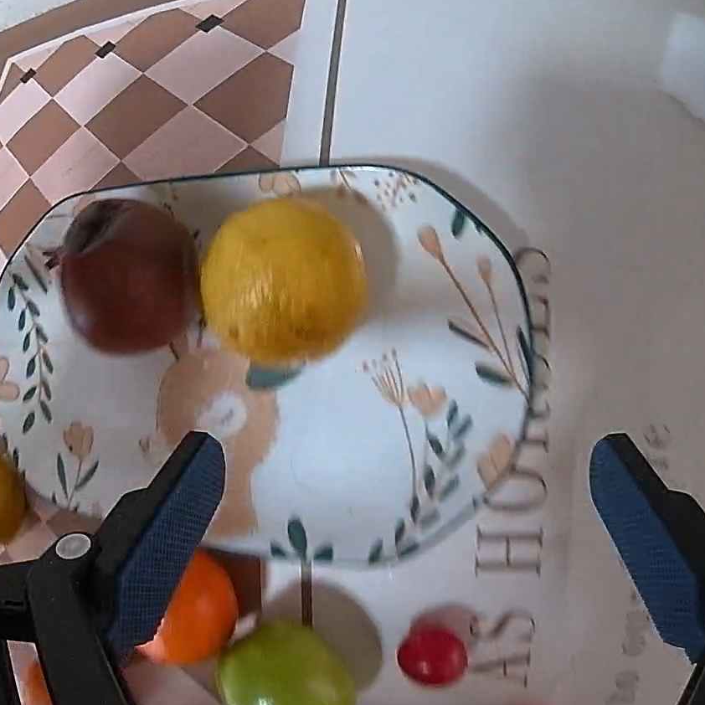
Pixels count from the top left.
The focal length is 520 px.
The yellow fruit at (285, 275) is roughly 5.9 centimetres across.
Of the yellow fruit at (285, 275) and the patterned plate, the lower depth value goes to the yellow fruit.
